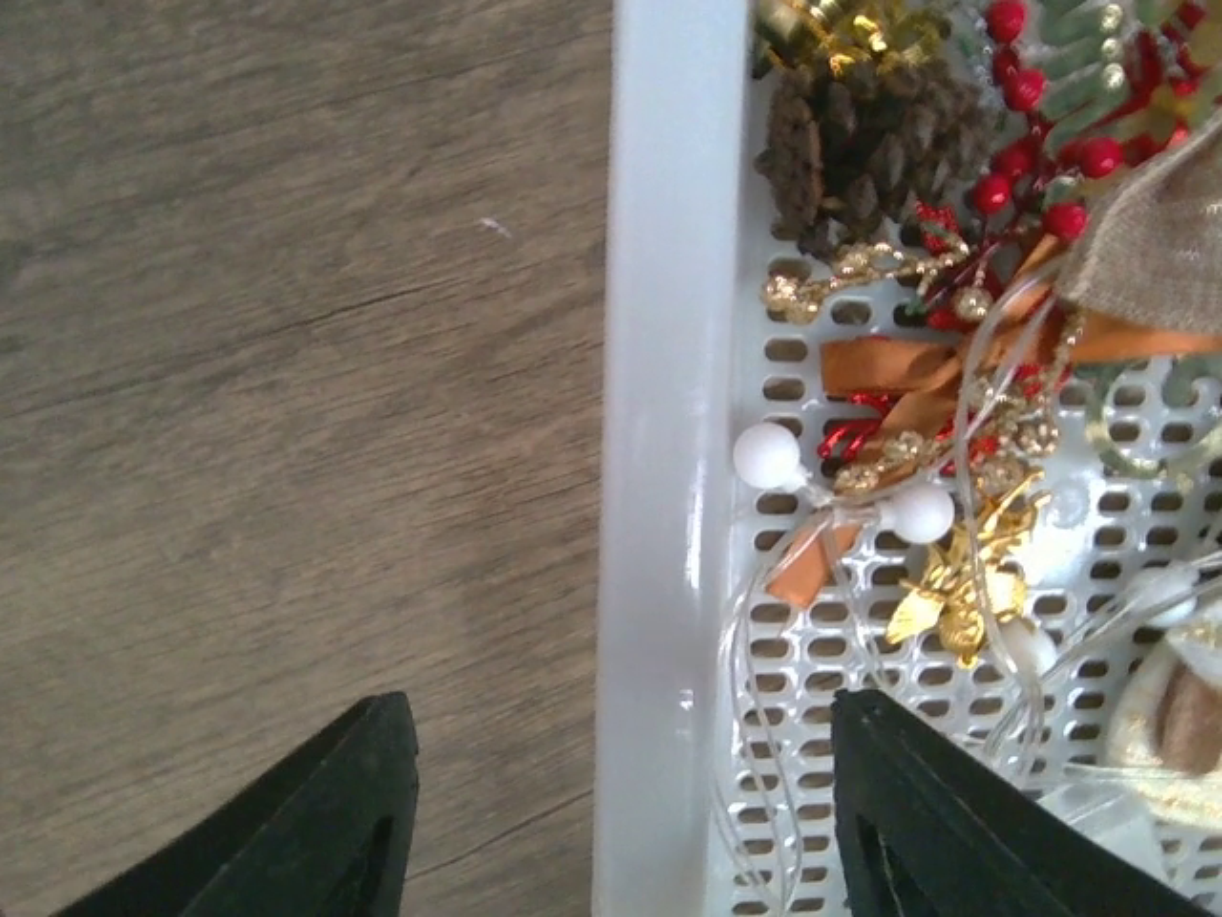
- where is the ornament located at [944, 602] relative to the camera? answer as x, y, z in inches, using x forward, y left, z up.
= 7.4, -3.3, -1.4
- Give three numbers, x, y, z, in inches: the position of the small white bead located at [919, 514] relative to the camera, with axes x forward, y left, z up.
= 7.0, -2.8, -0.5
